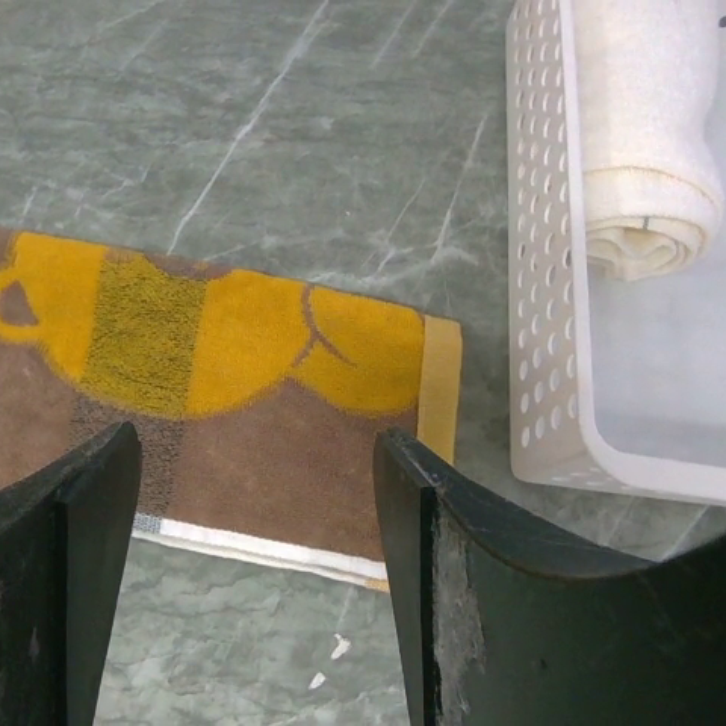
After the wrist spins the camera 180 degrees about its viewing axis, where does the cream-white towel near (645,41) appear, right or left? left
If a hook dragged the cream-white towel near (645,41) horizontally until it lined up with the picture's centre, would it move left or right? left
